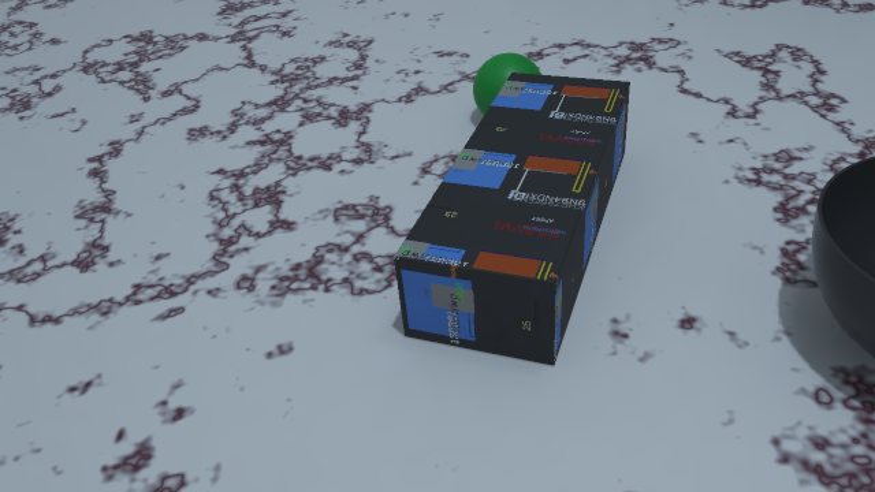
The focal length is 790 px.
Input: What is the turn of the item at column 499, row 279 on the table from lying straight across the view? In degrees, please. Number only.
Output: 70
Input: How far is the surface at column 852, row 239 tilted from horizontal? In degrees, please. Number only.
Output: 59
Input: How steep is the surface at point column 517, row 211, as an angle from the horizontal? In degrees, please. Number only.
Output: 0
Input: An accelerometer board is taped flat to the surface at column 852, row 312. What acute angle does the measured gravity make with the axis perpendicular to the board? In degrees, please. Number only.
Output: 78
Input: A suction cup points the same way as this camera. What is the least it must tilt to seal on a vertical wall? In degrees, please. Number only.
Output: 37
